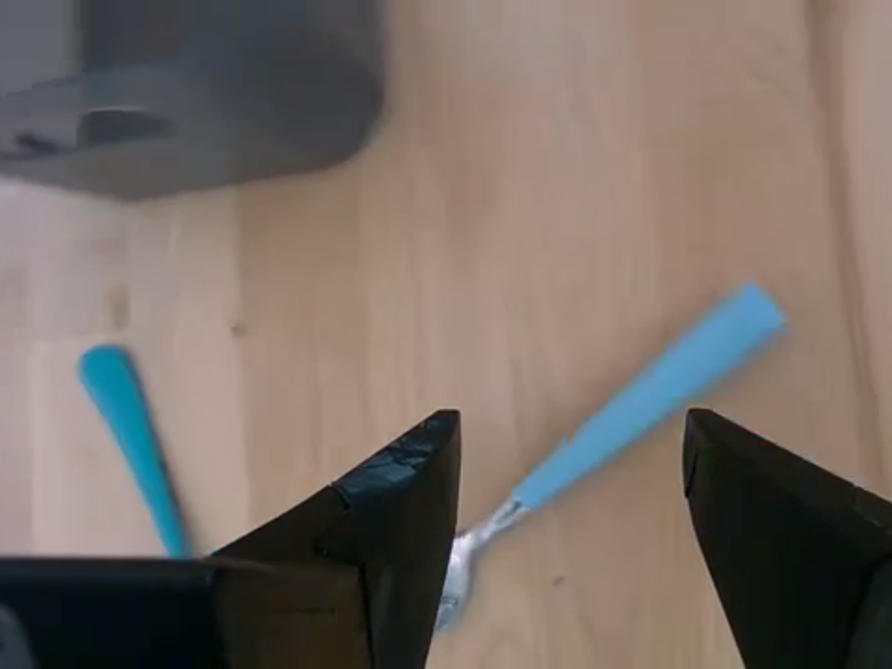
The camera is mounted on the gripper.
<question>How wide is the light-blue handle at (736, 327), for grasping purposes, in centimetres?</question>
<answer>1.4 cm</answer>
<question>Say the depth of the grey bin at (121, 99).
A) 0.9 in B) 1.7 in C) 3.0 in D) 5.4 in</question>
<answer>D) 5.4 in</answer>
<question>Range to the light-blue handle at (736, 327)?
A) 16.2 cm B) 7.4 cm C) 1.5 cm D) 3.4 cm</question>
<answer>A) 16.2 cm</answer>
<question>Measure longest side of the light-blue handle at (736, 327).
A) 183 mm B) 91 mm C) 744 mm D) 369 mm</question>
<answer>B) 91 mm</answer>
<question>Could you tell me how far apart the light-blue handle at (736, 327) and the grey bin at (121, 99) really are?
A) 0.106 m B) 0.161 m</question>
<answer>B) 0.161 m</answer>
